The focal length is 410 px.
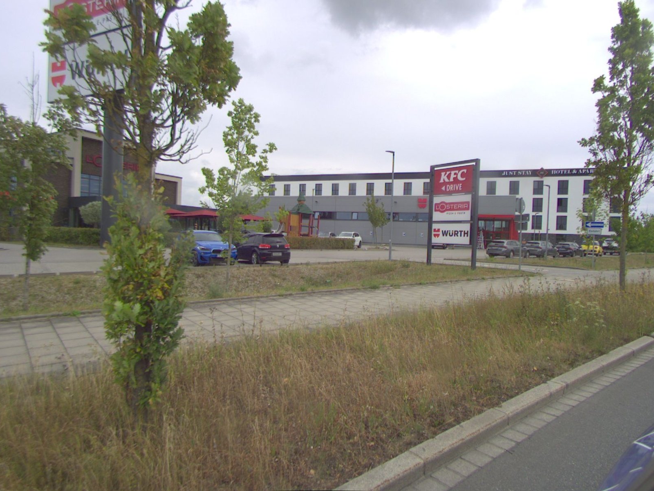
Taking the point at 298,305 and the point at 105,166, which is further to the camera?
the point at 105,166

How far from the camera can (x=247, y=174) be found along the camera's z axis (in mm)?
13129

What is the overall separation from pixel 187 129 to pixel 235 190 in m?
9.78

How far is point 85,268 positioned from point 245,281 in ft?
19.5

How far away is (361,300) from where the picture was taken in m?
8.64

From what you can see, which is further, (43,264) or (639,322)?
(43,264)

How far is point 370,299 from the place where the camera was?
8.75m

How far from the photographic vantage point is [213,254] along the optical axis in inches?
671

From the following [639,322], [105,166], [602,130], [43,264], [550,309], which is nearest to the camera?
[639,322]

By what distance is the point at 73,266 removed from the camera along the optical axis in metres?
15.9

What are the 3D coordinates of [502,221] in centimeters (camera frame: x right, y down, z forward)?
(2383, -312, 5527)

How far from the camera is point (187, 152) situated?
10.7 feet

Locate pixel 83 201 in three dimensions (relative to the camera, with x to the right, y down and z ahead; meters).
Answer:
(-20.30, -3.53, 33.57)

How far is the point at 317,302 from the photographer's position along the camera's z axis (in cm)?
822

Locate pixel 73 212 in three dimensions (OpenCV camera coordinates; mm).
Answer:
(-22005, -2701, 34807)

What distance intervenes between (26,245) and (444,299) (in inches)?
1157

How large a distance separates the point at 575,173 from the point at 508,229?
30.2 m

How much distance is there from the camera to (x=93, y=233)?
28.6 metres

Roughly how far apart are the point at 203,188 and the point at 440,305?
8.43 metres

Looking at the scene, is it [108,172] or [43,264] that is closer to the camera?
[43,264]

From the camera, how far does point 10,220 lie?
112 ft

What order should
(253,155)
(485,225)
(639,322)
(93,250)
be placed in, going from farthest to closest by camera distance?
(485,225)
(93,250)
(253,155)
(639,322)

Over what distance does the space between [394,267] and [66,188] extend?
31.3m
